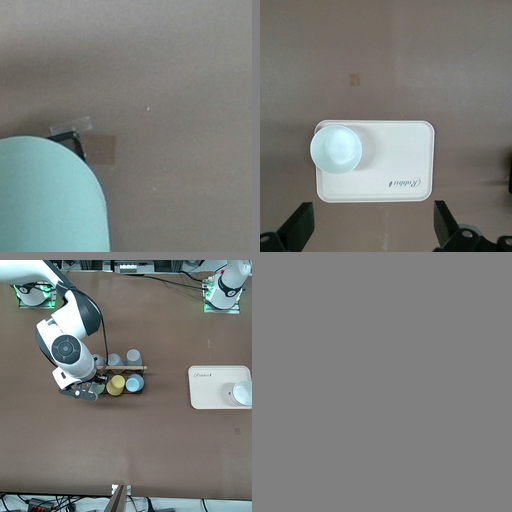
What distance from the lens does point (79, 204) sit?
0.168 m

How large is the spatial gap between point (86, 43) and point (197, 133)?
0.106 m

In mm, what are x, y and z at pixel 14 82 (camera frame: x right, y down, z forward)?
(-79, -31, 327)

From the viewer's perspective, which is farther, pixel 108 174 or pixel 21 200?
pixel 108 174

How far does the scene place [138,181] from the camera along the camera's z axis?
0.362 m

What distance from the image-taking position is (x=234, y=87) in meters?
0.354

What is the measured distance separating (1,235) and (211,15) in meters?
0.245

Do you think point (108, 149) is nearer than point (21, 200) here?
No

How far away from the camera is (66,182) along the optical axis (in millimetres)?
177

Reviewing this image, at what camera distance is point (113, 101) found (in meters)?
0.343

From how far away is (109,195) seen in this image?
1.186 feet

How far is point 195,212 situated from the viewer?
376 mm

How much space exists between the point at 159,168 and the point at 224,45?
9.9 cm

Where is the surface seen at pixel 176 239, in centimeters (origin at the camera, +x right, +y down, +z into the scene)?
(3.9, 8.9, 38.0)

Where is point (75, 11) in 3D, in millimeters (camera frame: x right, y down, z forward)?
(-35, -78, 322)

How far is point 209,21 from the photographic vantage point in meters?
0.339

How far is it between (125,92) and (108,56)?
2.8cm

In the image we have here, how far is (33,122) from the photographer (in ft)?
1.105

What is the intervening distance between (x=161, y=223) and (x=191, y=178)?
4.2 cm

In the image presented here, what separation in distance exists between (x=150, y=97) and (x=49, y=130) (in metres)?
0.077
